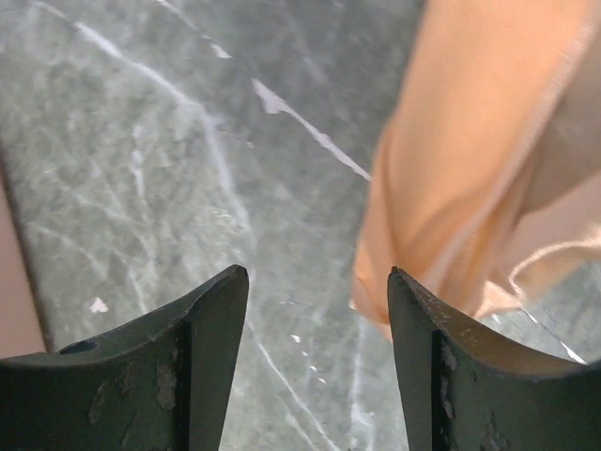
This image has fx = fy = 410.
Prompt: Please report the distance between the lens and the point at 340,167. Tell me briefly.
Response: The point at 340,167 lies at roughly 21.6 centimeters from the camera.

Prompt: What distance separates the point at 282,167 from the camera? Tell me briefly.
Response: Relative to the camera, the point at 282,167 sits at a depth of 22.5 centimeters.

Prompt: How far away from the viewer does the point at 109,377 sit? Tell me briefly.
Response: The point at 109,377 lies at roughly 5.8 centimeters from the camera.

Prompt: In this picture, how far from the camera is the point at 153,54? Tell me briefly.
Response: The range from the camera to the point at 153,54 is 23.3 centimeters.

Prompt: Report the depth value at the point at 562,45. Tell me briefly.
Response: From the viewpoint of this photo, the point at 562,45 is 16.9 centimeters away.

